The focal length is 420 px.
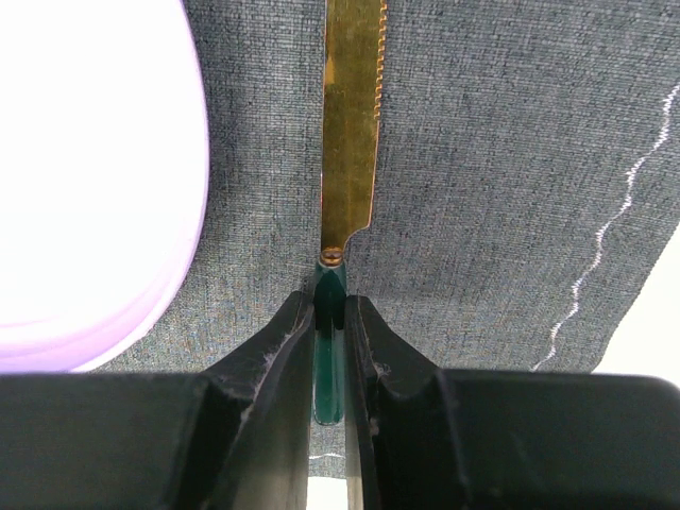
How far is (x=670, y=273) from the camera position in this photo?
15.3 cm

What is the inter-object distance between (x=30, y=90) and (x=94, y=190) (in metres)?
0.030

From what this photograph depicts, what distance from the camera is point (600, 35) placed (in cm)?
11.2

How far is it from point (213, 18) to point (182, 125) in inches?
1.29

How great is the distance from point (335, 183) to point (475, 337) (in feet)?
0.297

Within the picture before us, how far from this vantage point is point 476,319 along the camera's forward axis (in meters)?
0.165

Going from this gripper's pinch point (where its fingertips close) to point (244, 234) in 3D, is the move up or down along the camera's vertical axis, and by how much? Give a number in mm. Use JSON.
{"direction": "up", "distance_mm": 25}

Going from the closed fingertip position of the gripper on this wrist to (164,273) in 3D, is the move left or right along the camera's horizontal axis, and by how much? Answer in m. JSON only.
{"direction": "left", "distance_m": 0.048}

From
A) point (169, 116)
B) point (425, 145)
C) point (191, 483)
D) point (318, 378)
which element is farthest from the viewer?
point (318, 378)

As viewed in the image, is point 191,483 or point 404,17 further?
point 404,17

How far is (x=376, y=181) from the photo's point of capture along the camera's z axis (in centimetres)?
13.4

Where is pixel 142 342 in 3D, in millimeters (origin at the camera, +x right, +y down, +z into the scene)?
(-79, 37, 168)

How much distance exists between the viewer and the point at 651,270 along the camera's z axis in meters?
0.152

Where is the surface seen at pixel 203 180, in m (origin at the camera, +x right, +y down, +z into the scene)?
(-0.033, -0.018, 0.104)

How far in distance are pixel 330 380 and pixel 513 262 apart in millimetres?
78

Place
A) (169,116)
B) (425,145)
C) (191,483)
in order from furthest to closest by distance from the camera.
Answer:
(425,145) > (169,116) > (191,483)

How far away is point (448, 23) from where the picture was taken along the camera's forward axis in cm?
11.0

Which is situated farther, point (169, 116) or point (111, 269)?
point (111, 269)

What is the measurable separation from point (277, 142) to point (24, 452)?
110 millimetres

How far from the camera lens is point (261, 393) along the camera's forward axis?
6.2 cm

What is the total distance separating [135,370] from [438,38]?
6.65 inches

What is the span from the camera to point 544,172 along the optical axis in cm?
13.3

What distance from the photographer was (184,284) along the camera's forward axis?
0.509ft

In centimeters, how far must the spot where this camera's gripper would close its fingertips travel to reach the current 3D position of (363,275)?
1.6

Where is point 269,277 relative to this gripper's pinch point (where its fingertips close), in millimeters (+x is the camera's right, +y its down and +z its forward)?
(-22, -9, 3)

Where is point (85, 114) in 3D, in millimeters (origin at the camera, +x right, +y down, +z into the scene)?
(-70, -38, 114)

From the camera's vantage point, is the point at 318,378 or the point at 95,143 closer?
the point at 95,143
